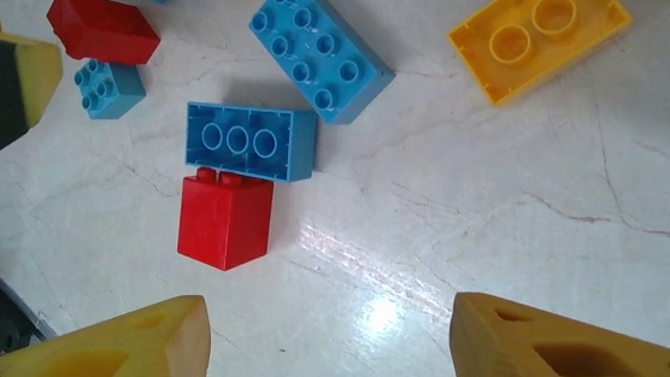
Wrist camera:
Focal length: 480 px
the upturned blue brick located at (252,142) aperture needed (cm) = 3.1
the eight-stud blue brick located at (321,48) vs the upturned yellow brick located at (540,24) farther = eight-stud blue brick
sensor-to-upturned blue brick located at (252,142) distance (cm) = 22.0
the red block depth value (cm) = 21.5
